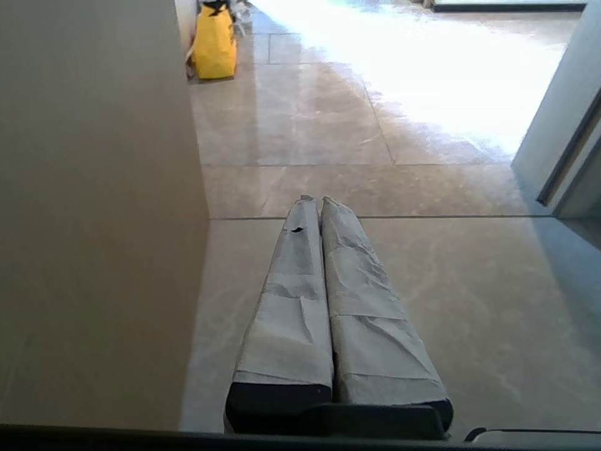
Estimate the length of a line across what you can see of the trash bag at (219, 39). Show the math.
Physical size ≈ 16.7 cm
Endpoints: (195, 39), (234, 39)
Size in the image = 234 − 195 = 39 px
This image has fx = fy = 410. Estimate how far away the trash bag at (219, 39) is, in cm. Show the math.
Depth = focal length × physical size / size in the image = 410 × 16.7 / 39 = 175.6 cm
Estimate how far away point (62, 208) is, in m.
0.336
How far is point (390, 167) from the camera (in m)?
1.289
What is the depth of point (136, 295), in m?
0.514
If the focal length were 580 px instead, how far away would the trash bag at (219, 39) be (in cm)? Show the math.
Depth = focal length × physical size / size in the image = 580 × 16.7 / 39 = 248.4 cm
